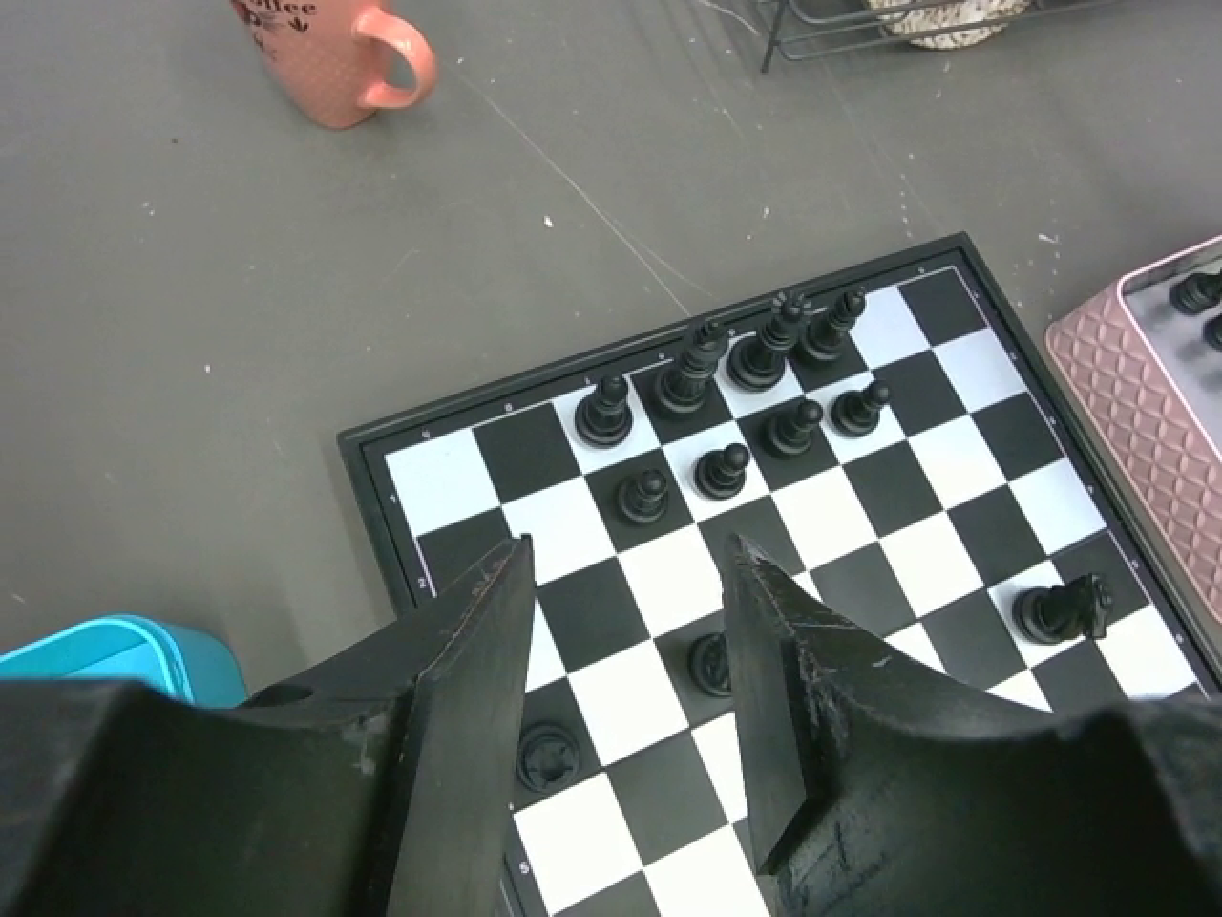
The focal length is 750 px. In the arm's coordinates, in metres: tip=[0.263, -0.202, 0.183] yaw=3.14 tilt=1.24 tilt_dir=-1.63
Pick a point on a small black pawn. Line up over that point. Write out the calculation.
Small black pawn: pixel (854, 411)
Going straight down, the gripper lands at: (569, 644)
Gap right in the picture ≈ 0.119 m
Gap up in the picture ≈ 0.098 m
Picture right, in the arm's axes = (cos(yaw), sin(yaw)) = (cos(3.14), sin(3.14)) = (-1.000, 0.002)
Picture up, in the arm's axes = (-sin(yaw), cos(yaw)) = (-0.002, -1.000)
Move = gap right × picture right + gap up × picture up = 0.119 × (-1.000, 0.002) + 0.098 × (-0.002, -1.000) = (-0.119, -0.098) m
Goal = tip + move = (0.263, -0.202) + (-0.119, -0.098) = (0.144, -0.300) m
Length of the move = √((-0.119)² + (-0.098)²) = 0.154 m
Lined up before the move (within 0.02 m)? 0.154 ≥ 0.02, so no
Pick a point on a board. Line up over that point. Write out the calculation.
Board: pixel (974, 501)
Going straight down, the gripper lands at: (569, 644)
Gap right in the picture ≈ 0.177 m
Gap up in the picture ≈ 0.064 m
Picture right, in the arm's axes = (cos(yaw), sin(yaw)) = (cos(3.14), sin(3.14)) = (-1.000, 0.002)
Picture up, in the arm's axes = (-sin(yaw), cos(yaw)) = (-0.002, -1.000)
Move = gap right × picture right + gap up × picture up = 0.177 × (-1.000, 0.002) + 0.064 × (-0.002, -1.000) = (-0.177, -0.064) m
Goal = tip + move = (0.263, -0.202) + (-0.177, -0.064) = (0.086, -0.266) m
Length of the move = √((-0.177)² + (-0.064)²) = 0.188 m
Lined up before the move (within 0.02 m)? 0.188 ≥ 0.02, so no
